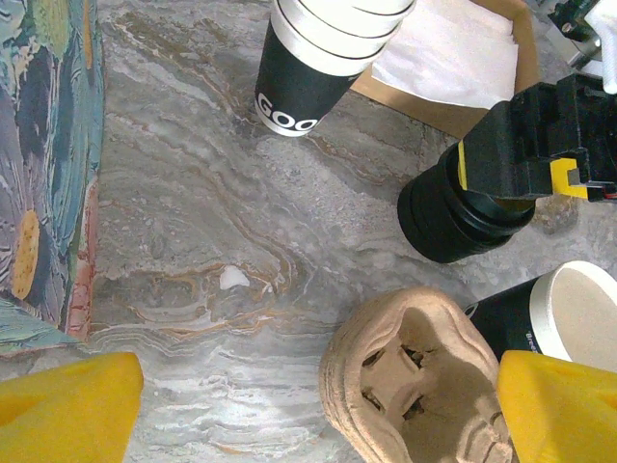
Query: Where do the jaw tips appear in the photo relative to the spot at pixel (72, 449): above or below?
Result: above
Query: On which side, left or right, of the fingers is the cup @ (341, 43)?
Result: right
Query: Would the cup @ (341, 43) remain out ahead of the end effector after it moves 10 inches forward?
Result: no
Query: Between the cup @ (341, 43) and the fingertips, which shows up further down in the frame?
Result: the fingertips
